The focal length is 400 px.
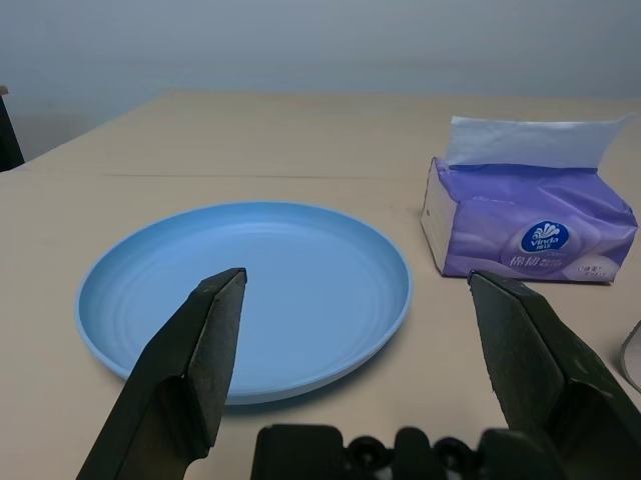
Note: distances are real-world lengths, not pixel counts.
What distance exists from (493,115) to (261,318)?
28.74 inches

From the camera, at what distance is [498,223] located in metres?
0.24

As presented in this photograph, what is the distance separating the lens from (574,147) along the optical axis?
0.845 feet

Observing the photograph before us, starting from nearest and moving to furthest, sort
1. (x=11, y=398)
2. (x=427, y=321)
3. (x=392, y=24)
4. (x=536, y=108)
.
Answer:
(x=11, y=398) < (x=427, y=321) < (x=536, y=108) < (x=392, y=24)

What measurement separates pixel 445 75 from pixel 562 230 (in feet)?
3.40

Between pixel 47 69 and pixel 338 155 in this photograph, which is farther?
pixel 47 69

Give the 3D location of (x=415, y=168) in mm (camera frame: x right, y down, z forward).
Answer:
(112, -87, 474)

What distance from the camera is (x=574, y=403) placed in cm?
7.3

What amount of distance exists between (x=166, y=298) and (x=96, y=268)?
1.69 inches

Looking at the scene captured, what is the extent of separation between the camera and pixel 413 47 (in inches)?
43.21

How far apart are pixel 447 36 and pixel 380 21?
190 mm

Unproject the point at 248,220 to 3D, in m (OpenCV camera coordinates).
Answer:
(-0.057, -0.016, 0.307)

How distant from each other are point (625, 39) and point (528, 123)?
1.18 metres

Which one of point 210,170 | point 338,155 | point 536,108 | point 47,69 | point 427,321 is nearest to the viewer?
point 427,321

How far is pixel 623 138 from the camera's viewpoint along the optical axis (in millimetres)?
641

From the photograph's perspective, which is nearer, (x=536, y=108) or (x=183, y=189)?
(x=183, y=189)

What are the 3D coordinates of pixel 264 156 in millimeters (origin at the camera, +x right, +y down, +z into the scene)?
(-72, -108, 504)

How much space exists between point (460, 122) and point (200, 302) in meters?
0.22

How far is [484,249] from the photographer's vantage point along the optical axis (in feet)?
0.82

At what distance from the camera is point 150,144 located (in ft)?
1.80

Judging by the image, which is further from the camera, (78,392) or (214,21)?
(214,21)

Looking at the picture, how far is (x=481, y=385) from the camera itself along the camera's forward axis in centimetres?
18.8

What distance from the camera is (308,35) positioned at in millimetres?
1089
